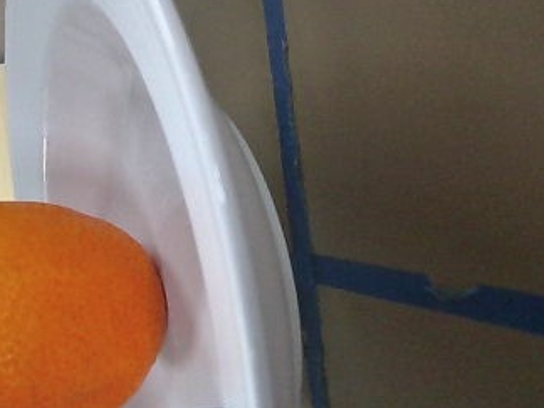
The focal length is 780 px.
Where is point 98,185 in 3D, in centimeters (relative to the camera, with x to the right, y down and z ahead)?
(-6.0, -0.6, 26.5)

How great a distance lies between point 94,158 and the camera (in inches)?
10.29

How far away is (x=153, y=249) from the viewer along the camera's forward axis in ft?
0.81

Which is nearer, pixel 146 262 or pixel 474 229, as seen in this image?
pixel 474 229

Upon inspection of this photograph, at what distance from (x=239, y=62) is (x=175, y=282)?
7.9 cm

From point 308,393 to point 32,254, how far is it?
0.12m

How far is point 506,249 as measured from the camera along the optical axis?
0.19m

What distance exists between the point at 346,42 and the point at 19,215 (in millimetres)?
102

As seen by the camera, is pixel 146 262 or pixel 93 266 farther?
pixel 146 262

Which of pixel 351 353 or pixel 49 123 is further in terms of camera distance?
pixel 49 123

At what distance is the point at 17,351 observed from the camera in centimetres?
18.8

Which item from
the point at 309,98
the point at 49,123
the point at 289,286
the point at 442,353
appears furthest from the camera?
the point at 49,123

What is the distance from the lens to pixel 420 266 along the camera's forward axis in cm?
21.3

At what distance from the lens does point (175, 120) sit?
0.13 m

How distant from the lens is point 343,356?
248mm

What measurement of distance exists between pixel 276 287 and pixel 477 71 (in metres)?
0.07

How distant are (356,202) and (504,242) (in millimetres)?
50

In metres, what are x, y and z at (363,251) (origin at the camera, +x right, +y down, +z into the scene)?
(0.026, 0.013, 0.230)

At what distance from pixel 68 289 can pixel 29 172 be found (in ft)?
0.34

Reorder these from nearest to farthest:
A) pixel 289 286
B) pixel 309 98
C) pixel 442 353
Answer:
1. pixel 289 286
2. pixel 442 353
3. pixel 309 98

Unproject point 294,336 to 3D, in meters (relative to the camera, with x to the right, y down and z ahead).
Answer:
(0.005, 0.030, 0.178)

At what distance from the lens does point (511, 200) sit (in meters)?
0.19

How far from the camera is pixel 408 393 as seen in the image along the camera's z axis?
8.91 inches
